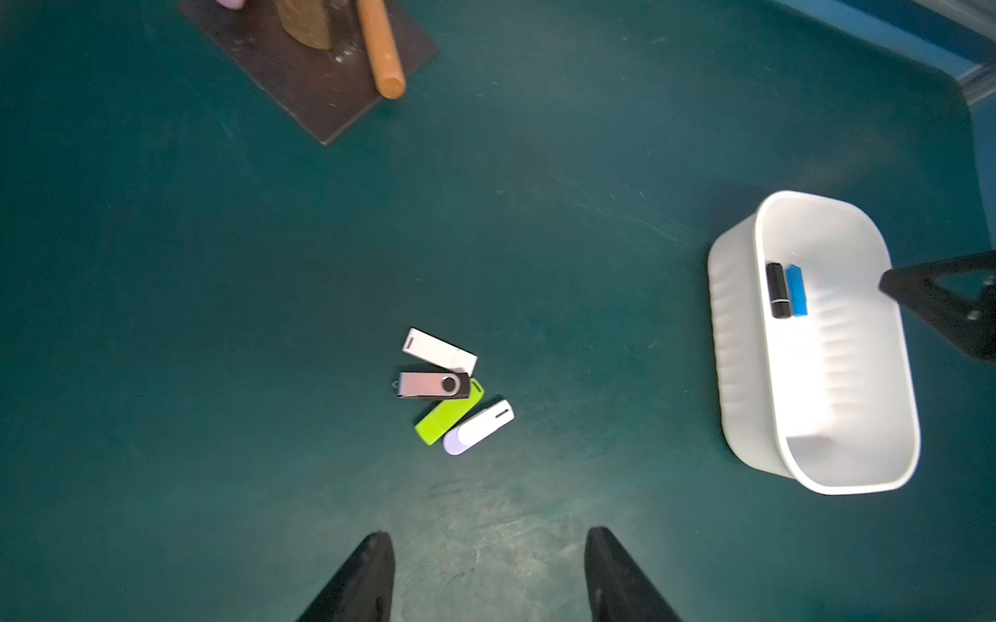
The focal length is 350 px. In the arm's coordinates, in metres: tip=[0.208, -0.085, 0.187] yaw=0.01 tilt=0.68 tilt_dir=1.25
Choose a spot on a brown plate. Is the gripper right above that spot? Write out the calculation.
Brown plate: pixel (322, 103)
Spot straight below the gripper: (435, 437)
Error right in the image ~ -0.095 m
Error up in the image ~ 0.243 m
Image right, in the arm's axes = (cos(yaw), sin(yaw)) = (cos(0.01), sin(0.01)) = (1.000, 0.010)
Image up, in the arm's axes = (-sin(yaw), cos(yaw)) = (-0.010, 1.000)
Move = error right * image right + error up * image up = -0.095 * (1.000, 0.010) + 0.243 * (-0.010, 1.000) = (-0.097, 0.242) m
Target = tip + move = (0.208, -0.085) + (-0.097, 0.242) = (0.111, 0.157) m
Distance to move = sqrt((-0.097)**2 + 0.242**2) = 0.261 m
Lined up (within 0.02 m)? 0.261 >= 0.02, so no
